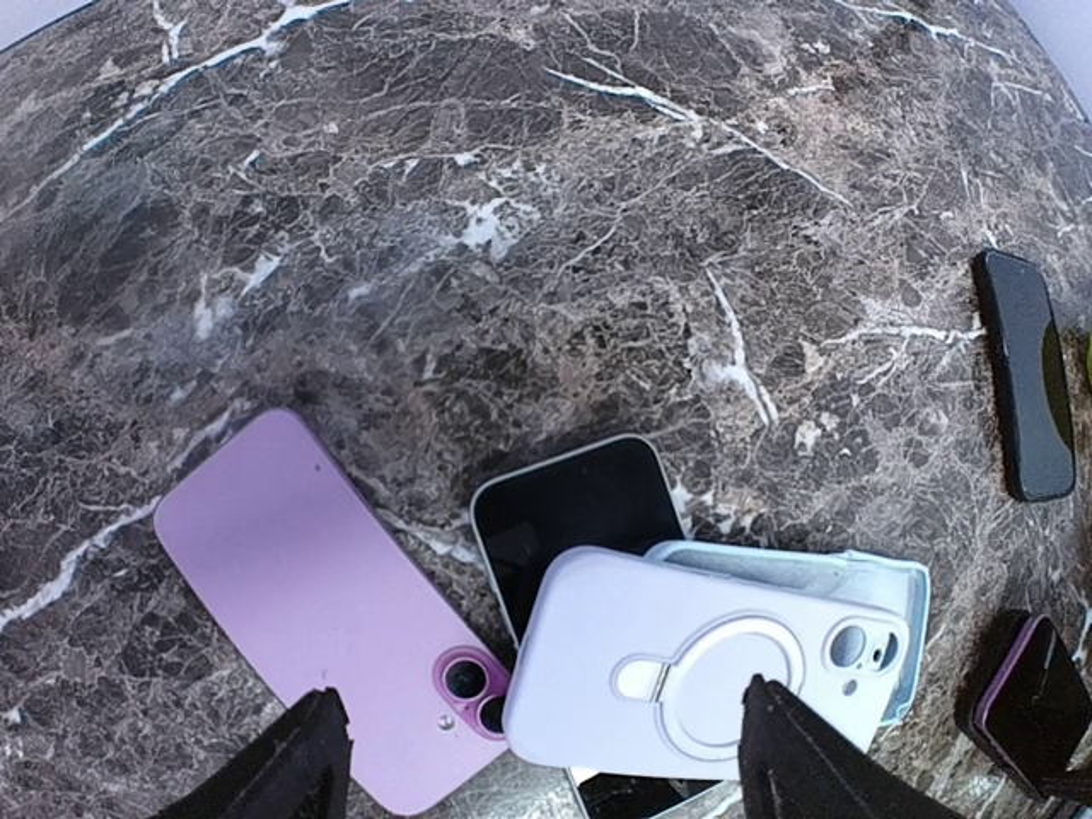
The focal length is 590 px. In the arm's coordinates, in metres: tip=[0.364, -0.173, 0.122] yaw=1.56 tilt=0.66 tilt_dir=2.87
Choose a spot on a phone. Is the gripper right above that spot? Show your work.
Phone: pixel (1026, 348)
Spot straight below the gripper: (485, 631)
Gap right in the image ≈ 0.306 m
Gap up in the image ≈ 0.119 m
Image right, in the arm's axes = (cos(yaw), sin(yaw)) = (cos(1.56), sin(1.56)) = (0.011, 1.000)
Image up, in the arm's axes = (-sin(yaw), cos(yaw)) = (-1.000, 0.011)
Move = gap right × image right + gap up × image up = 0.306 × (0.011, 1.000) + 0.119 × (-1.000, 0.011) = (-0.116, 0.307) m
Target = tip + move = (0.364, -0.173) + (-0.116, 0.307) = (0.248, 0.134) m
Length of the move = √((-0.116)² + 0.307²) = 0.328 m
Lined up (within 0.02 m)? 0.328 ≥ 0.02, so no
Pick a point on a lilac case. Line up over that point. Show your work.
Lilac case: pixel (267, 529)
Spot straight below the gripper: (485, 631)
Gap right in the image ≈ -0.076 m
Gap up in the image ≈ 0.034 m
Image right, in the arm's axes = (cos(yaw), sin(yaw)) = (cos(1.56), sin(1.56)) = (0.011, 1.000)
Image up, in the arm's axes = (-sin(yaw), cos(yaw)) = (-1.000, 0.011)
Move = gap right × image right + gap up × image up = -0.076 × (0.011, 1.000) + 0.034 × (-1.000, 0.011) = (-0.035, -0.076) m
Target = tip + move = (0.364, -0.173) + (-0.035, -0.076) = (0.329, -0.249) m
Length of the move = √((-0.035)² + (-0.076)²) = 0.084 m
Lined up to begin with (within 0.02 m)? 0.084 ≥ 0.02, so no
